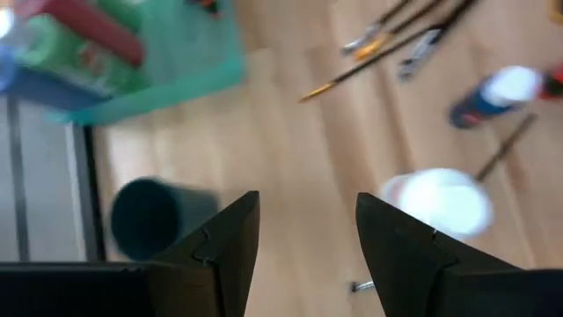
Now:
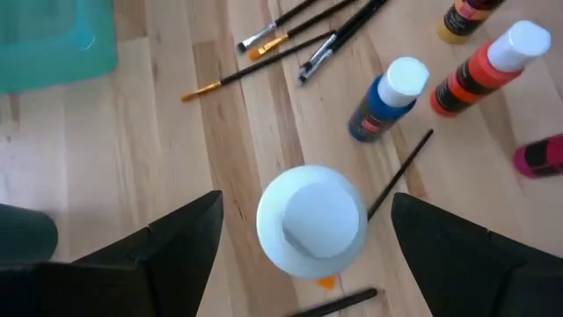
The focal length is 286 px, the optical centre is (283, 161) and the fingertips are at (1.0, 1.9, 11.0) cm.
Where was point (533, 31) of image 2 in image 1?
out of view
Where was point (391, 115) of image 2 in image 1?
[495, 111]
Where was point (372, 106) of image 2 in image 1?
[476, 104]
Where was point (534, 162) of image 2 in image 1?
out of view
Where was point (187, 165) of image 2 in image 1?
[308, 155]
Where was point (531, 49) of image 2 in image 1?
out of view
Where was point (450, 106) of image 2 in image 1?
[554, 92]
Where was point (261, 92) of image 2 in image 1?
[366, 88]
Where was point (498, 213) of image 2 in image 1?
out of view
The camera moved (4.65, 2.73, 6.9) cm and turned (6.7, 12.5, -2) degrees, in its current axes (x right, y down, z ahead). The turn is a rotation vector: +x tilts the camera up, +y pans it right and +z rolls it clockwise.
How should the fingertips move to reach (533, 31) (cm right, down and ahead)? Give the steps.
In image 1: out of view, so can't triangulate
Depth by eye ≈ 18.5 cm
Right of the camera ≈ 16.4 cm
Down from the camera ≈ -8.5 cm
From the fingertips = (right, down, depth) − fingertips = (16.4, -8.5, 18.5) − (1.0, 1.9, 11.0) = (15.4, -10.4, 7.5) cm
Would the fingertips close on that exact spot? no
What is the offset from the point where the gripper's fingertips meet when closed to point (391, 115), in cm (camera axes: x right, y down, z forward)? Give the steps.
In image 1: (495, 111)
Lens distortion: small
Corrected for the turn = (495, 111) rotated by (-6.7, -12.5, 2) degrees = (410, 154)
Disparity in y = 154 − 115 = 39 px
Pixels from centre = 154 − 161 = -7 px
Depth = (focal length × move down − pixels from centre × move ahead) ÷ disparity = (286 × 2.73 − (-7) × 6.9) ÷ 39 = (780.78 − (-48.3)) ÷ 39 = 829.08 ÷ 39 = 21.3 cm
Right of the camera = (x − centre x) × depth ÷ focal length = (391 − 283) × 21.3 ÷ 286 = 8.0 cm
Down from the camera = (y − centre y) × depth ÷ focal length = (115 − 161) × 21.3 ÷ 286 = -3.4 cm
From the fingertips = (right, down, depth) − fingertips = (8.0, -3.4, 21.3) − (1.0, 1.9, 11.0) = (7.0, -5.3, 10.3) cm
Would the fingertips close on that exact spot? no
